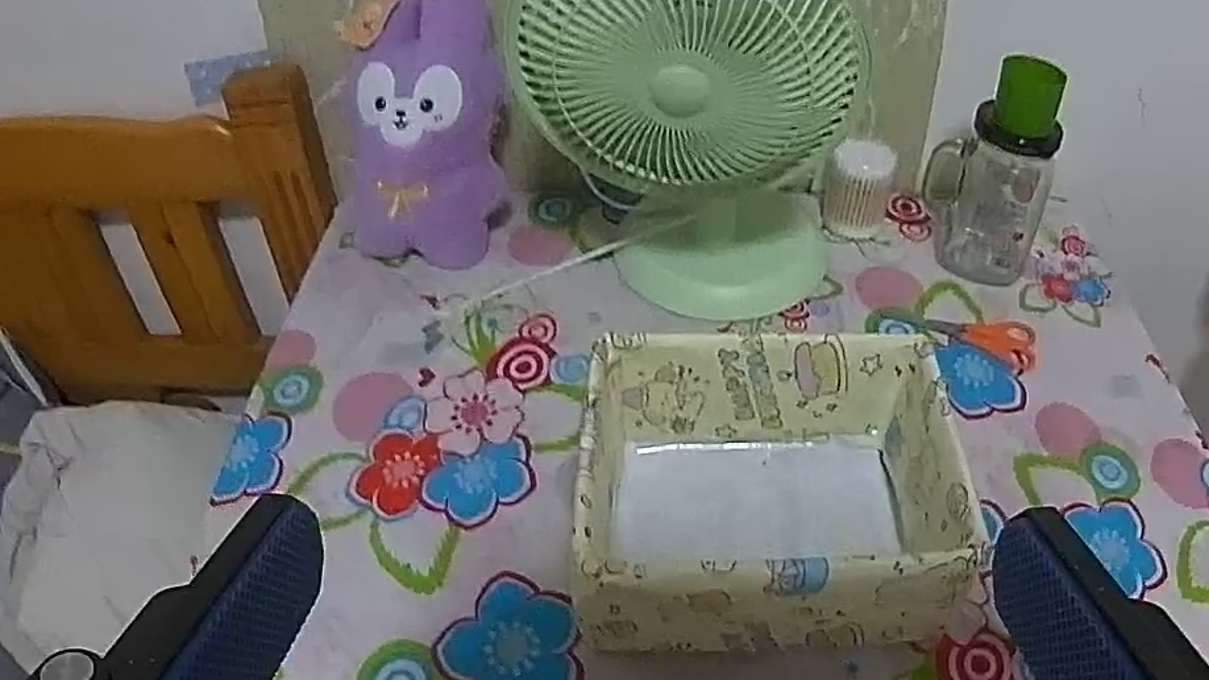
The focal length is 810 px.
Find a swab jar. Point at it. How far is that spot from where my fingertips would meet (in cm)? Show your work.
Where the fingertips would meet: at (651, 480), depth: about 13.1 cm
Swab jar: at (858, 186), depth: about 66.0 cm
Ahead = object depth - fingertip depth = 66.0 - 13.1 = 52.9 cm
Right of the fingertips: about 17.2 cm
Down from the fingertips: about -10.4 cm
Total distance = sqrt(ahead^2 + right^2 + down^2) = sqrt(52.9^2 + 17.2^2 + (-10.4)^2) = 56.6 cm
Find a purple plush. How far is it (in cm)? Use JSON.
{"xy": [427, 127], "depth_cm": 60.3}
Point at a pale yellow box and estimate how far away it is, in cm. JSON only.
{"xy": [776, 509], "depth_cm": 46.9}
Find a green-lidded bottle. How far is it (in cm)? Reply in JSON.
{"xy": [1006, 173], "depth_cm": 57.9}
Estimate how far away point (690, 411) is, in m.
0.487
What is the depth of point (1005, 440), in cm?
51.4
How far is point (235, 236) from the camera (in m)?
0.764
